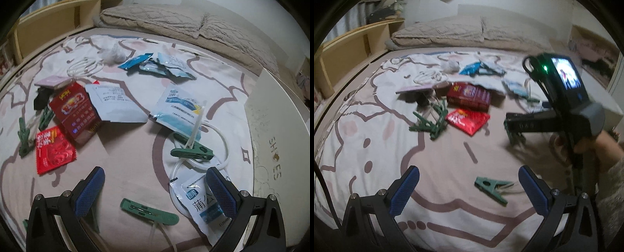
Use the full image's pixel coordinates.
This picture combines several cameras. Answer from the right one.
Depth of the green clothespin at (491, 187) from the viewer? Roughly is fine.
5 in.

How far is the spot at pixel (383, 148) located from the green clothespin at (491, 187)? Roughly is fine.
7 in.

Compare the spot at pixel (494, 154) with the spot at pixel (496, 232): which one is closer to the camera?
The spot at pixel (496, 232).

In this image, is the spot at pixel (528, 202) over 2 in away from the camera? Write 1 for yes and 0 for no.
1

how far the spot at pixel (514, 40) from the spot at pixel (494, 154)
Roughly is fine.
38 in.

What is the distance between the camera and the spot at pixel (484, 97)? Roughly is fine.
9 in.

